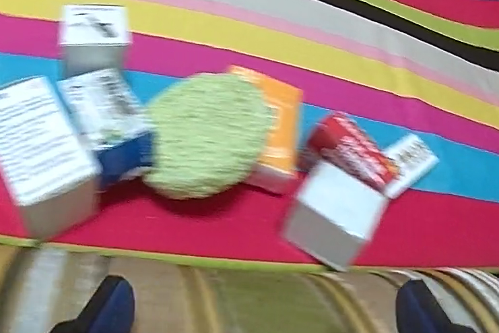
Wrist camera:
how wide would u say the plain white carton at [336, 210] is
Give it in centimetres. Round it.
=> I'd estimate 4 centimetres.
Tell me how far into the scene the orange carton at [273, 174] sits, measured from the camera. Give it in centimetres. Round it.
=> Its depth is about 23 centimetres.
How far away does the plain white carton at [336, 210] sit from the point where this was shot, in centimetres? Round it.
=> About 21 centimetres from the camera.
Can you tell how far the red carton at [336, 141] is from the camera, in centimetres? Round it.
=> That's 24 centimetres.
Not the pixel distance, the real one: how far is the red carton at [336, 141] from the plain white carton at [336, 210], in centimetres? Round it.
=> It comes to 5 centimetres.
